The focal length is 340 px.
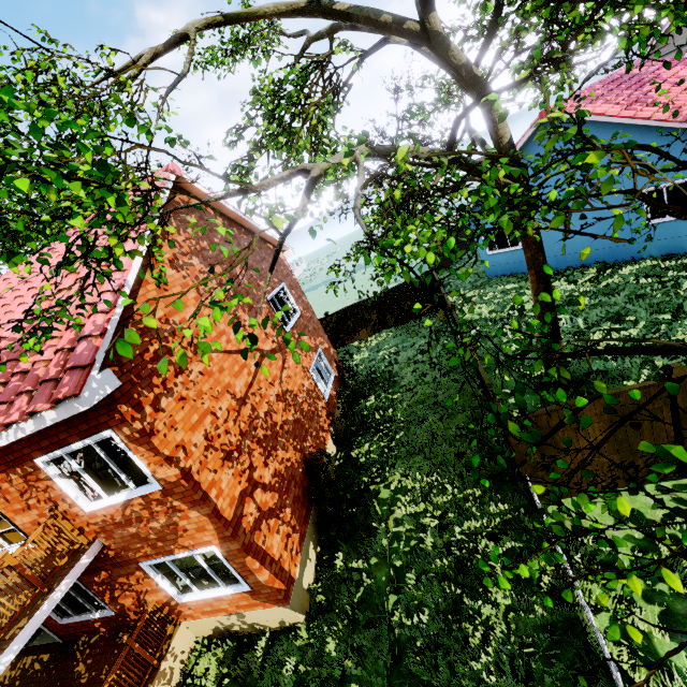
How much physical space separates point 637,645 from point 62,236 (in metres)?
8.72

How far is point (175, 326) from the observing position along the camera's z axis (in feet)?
23.3

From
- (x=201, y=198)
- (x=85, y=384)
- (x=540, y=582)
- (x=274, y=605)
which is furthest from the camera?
(x=201, y=198)

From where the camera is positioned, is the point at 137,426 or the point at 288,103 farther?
the point at 288,103

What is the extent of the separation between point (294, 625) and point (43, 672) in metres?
6.92

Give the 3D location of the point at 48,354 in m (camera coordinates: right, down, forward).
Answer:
(-4.78, 0.18, 5.57)

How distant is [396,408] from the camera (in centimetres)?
1263

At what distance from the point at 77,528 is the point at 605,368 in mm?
13542

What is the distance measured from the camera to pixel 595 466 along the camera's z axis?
6863 millimetres

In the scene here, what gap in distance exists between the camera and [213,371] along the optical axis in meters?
7.66

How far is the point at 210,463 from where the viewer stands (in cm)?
665

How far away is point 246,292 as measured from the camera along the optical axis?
1029 cm

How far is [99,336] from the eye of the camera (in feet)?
17.1

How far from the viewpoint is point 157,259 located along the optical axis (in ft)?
22.6

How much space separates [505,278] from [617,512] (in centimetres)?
1452

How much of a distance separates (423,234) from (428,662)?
7007 mm

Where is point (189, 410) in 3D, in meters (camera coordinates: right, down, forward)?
(-2.98, 1.30, 6.64)

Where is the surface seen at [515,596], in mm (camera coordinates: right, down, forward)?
(3121, 4579, 6223)

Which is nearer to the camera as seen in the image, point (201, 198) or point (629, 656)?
point (629, 656)

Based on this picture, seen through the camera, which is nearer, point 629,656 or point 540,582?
point 629,656

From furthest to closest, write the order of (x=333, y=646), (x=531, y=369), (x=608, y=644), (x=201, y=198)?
(x=201, y=198)
(x=333, y=646)
(x=608, y=644)
(x=531, y=369)

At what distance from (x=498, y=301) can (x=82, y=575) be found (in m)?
18.2

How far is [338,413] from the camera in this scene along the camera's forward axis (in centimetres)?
1348
